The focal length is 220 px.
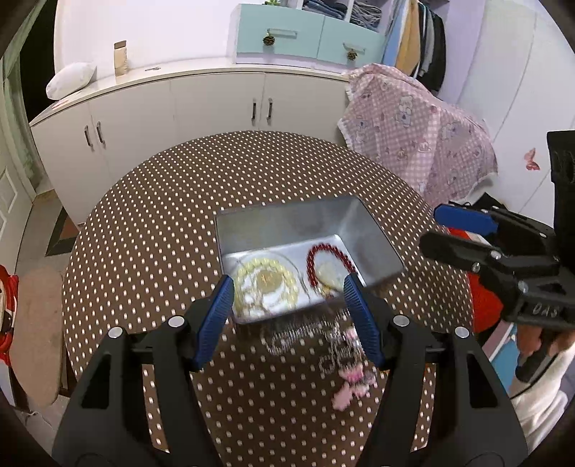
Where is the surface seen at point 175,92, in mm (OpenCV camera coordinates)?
(-428, -492, 658)

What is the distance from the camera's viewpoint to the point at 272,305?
194mm

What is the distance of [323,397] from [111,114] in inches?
40.49

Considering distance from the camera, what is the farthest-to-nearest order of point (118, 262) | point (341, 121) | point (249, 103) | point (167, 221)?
point (341, 121) → point (249, 103) → point (167, 221) → point (118, 262)

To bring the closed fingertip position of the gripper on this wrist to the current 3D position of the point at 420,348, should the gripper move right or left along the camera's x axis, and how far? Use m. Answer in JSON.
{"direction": "right", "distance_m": 0.044}

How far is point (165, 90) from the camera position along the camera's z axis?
24.89 inches

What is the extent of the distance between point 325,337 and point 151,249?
7.94 inches

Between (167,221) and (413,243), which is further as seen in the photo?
(413,243)

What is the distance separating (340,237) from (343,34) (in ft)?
3.367

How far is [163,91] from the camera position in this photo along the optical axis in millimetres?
632

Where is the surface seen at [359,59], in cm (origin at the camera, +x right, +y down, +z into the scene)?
(34.9, -80.7, 84.0)

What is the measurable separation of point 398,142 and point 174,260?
2.884 feet

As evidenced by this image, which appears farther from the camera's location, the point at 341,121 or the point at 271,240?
the point at 341,121

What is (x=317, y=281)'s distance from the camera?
0.218 m

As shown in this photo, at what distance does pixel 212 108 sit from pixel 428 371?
97.1 centimetres

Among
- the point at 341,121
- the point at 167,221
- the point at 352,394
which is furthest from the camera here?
the point at 341,121

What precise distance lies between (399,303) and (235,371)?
180mm

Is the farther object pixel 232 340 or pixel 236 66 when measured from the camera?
pixel 236 66

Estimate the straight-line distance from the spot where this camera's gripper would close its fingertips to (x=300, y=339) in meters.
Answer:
0.083

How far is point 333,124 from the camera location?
3.311 feet

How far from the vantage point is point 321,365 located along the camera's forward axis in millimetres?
162

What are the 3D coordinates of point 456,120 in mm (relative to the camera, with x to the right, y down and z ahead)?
(648, -394, 610)

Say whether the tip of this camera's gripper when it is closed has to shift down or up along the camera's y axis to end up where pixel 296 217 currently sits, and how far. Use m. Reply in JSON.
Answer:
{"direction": "up", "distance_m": 0.040}

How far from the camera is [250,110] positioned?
0.830 m

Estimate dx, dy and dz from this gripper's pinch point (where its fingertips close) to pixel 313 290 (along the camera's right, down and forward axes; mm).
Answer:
(24, 32, 81)

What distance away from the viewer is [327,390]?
0.479ft

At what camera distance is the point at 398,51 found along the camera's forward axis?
2.545ft
